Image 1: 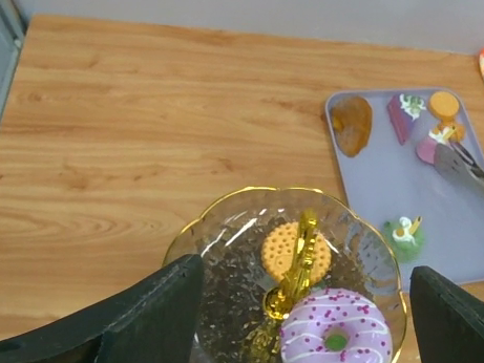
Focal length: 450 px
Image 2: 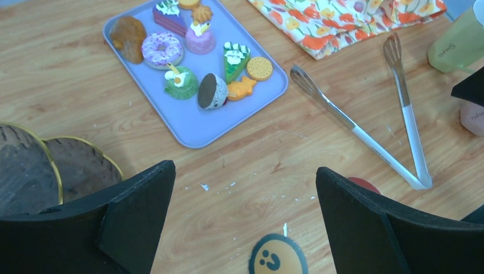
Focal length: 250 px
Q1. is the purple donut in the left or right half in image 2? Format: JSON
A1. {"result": "left"}

